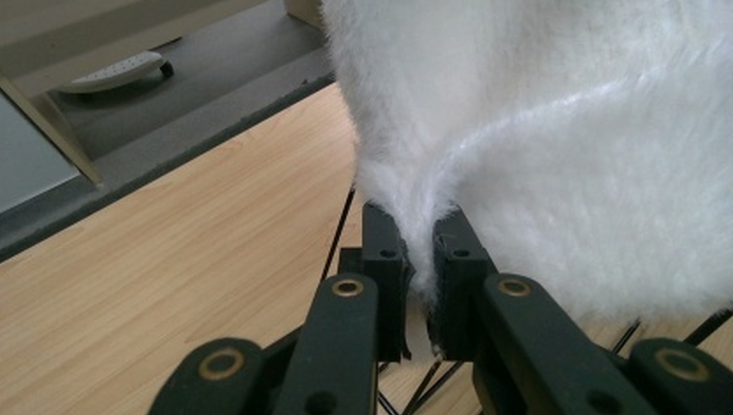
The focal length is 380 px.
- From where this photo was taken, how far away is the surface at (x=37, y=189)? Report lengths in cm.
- 113.4 cm
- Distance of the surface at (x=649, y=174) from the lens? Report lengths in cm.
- 9.9 cm
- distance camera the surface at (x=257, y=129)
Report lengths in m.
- 0.429 m
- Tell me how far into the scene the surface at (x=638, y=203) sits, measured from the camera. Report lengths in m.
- 0.100 m
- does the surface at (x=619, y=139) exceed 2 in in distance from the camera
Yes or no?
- yes
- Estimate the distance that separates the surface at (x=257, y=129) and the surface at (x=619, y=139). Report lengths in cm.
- 38.7 cm
